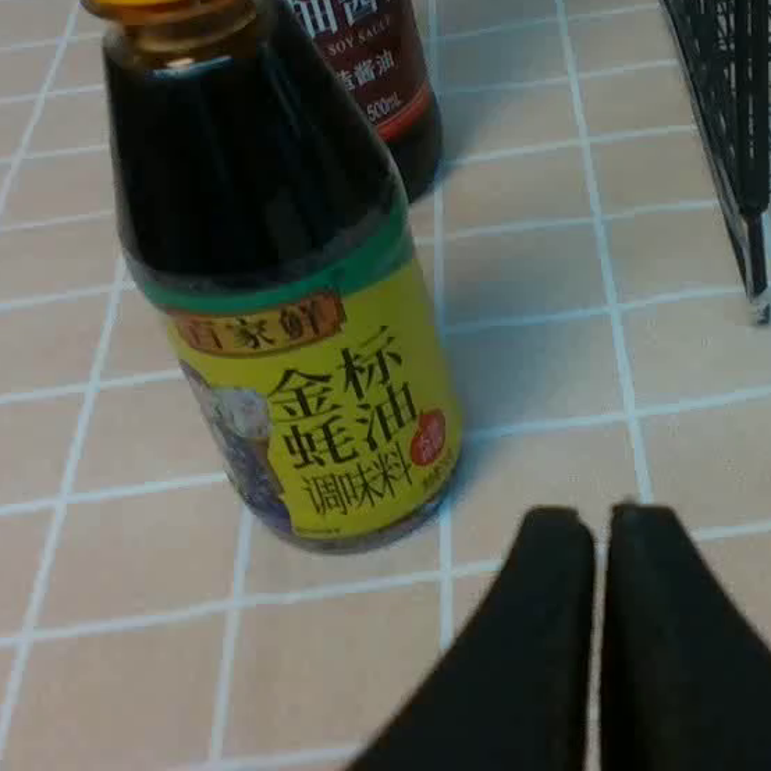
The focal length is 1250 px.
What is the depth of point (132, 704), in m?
0.259
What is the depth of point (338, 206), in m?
0.228
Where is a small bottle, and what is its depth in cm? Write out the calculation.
Position in the image: (277, 230)
Edges: (116, 208), (349, 96)
Apparent size = √((349 - 116)² + (208 - 96)²) = 259 px
Physical size ≈ 4.6 cm
Depth = focal length × physical size / apparent size = 1250 × 4.6 / 259 = 22.2 cm
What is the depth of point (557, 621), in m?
0.092
